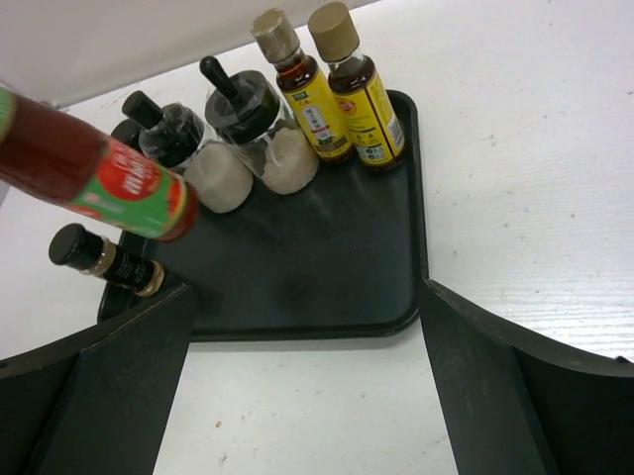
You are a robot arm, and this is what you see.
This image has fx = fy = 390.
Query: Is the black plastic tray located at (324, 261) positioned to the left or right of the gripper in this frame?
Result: right
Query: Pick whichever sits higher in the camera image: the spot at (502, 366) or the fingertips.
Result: the fingertips
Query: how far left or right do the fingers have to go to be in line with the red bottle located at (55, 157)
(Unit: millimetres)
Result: 133 to the left
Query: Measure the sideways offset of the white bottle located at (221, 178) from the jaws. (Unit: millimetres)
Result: 90 to the left
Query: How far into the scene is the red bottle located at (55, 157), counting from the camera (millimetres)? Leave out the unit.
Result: 203
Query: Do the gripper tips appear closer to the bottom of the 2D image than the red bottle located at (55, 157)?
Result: yes
